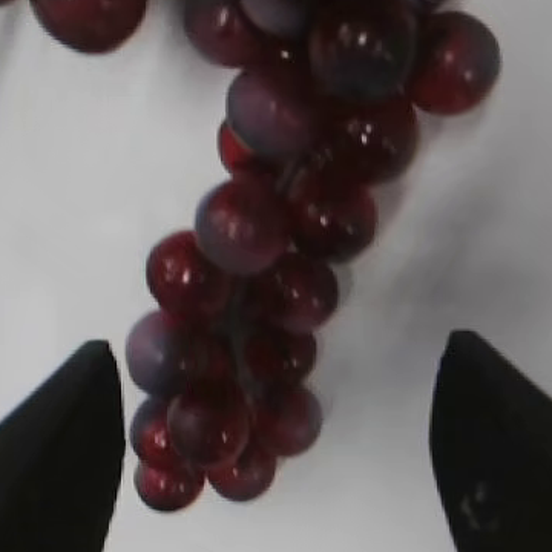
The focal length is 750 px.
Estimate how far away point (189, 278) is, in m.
0.139
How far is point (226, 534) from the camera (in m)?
0.208
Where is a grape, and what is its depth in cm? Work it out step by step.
Position in the image: (459, 63)
Edge pixels: (444, 114), (470, 16)
Span in pixels = √((470 − 444)² + (114 − 16)²) = 101 px
Real span ≈ 1.7 cm
Depth = focal length × real span / span in pixels = 750 × 1.7 / 101 = 12.6 cm
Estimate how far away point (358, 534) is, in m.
0.204
